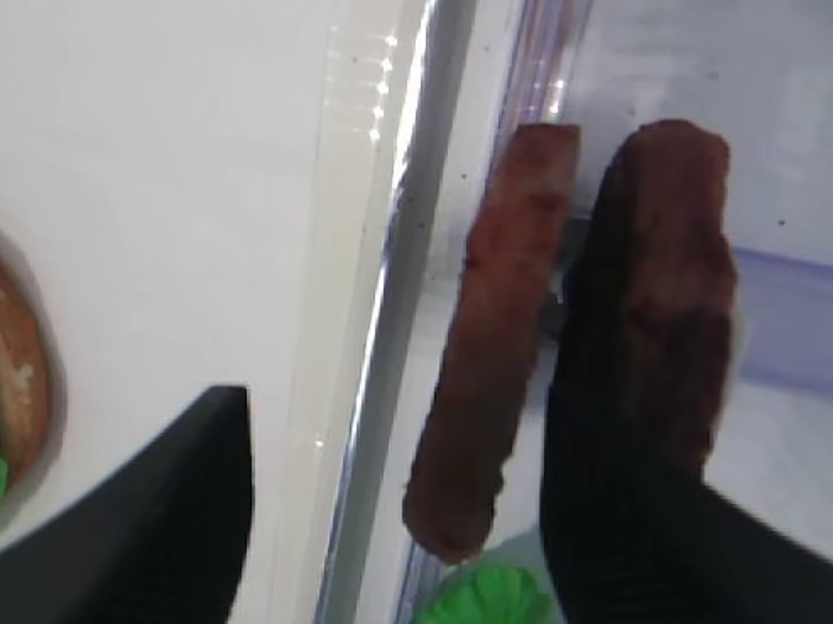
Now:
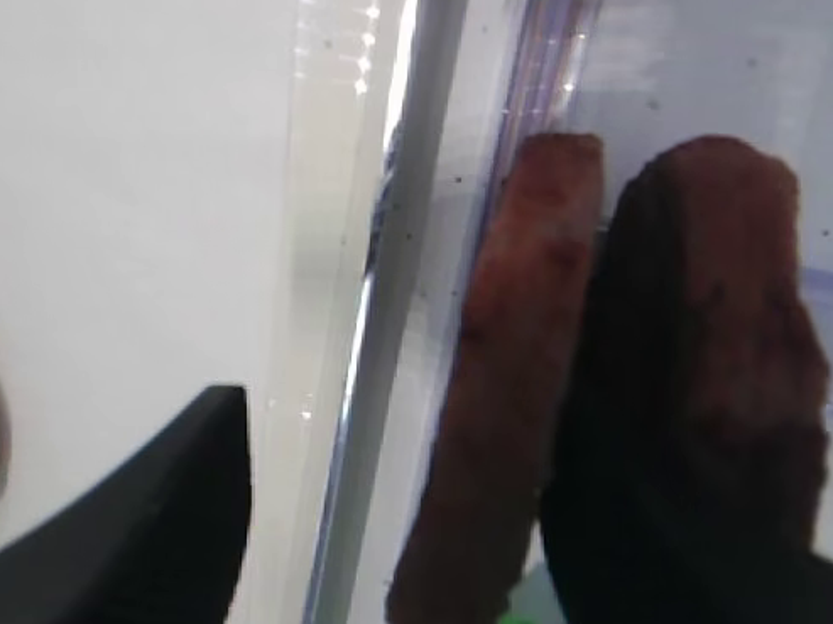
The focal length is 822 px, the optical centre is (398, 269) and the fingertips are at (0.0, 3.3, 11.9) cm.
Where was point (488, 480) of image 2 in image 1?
[486, 370]
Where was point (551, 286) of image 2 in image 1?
[535, 224]
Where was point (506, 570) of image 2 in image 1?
[499, 446]
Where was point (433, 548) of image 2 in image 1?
[442, 431]
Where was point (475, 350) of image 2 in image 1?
[476, 272]
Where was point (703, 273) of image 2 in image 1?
[647, 208]
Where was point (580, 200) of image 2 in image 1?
[559, 165]
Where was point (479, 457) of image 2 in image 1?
[479, 354]
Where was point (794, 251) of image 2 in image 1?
[721, 199]
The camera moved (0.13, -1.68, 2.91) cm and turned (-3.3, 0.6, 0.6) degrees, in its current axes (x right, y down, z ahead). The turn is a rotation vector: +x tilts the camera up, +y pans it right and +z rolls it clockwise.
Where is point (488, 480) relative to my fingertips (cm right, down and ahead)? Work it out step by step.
In image 1: (486, 370)
Lens distortion: small
Corrected for the turn = (486, 370) rotated by (3.3, -0.6, -0.6) degrees = (478, 321)
Disparity in y = 321 - 480 = -159 px
Pixels from centre = 321 - 269 = 52 px
Depth = (focal length * move down - pixels from centre * move ahead) / disparity = (822 * (-1.68) - 52 * 2.91) / (-159) = (-1380.96 - 151.32) / (-159) = -1532.28 / (-159) = 9.6 cm
Right of the camera = (x - centre x) * depth / focal length = (488 - 398) * 9.6 / 822 = 1.1 cm
Down from the camera = (y - centre y) * depth / focal length = (480 - 269) * 9.6 / 822 = 2.5 cm
Offset = (right, down, depth) - fingertips = (1.1, 2.5, 9.6) - (0.0, 3.3, 11.9) = (1.1, -0.8, -2.3) cm
If I closed now, would that point be between the fingertips? maybe
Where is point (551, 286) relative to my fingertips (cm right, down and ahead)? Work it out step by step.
In image 1: (535, 224)
Lens distortion: small
Corrected for the turn = (535, 224) rotated by (3.3, -0.6, -0.6) degrees = (526, 175)
Disparity in y = 175 - 286 = -111 px
Pixels from centre = 175 - 269 = -94 px
Depth = (focal length * move down - pixels from centre * move ahead) / disparity = (822 * (-1.68) - (-94) * 2.91) / (-111) = (-1380.96 - (-273.54)) / (-111) = -1107.42 / (-111) = 10.0 cm
Right of the camera = (x - centre x) * depth / focal length = (551 - 398) * 10.0 / 822 = 1.9 cm
Down from the camera = (y - centre y) * depth / focal length = (286 - 269) * 10.0 / 822 = 0.2 cm
Offset = (right, down, depth) - fingertips = (1.9, 0.2, 10.0) - (0.0, 3.3, 11.9) = (1.9, -3.1, -1.9) cm
If I closed now, would that point be between the fingertips? no
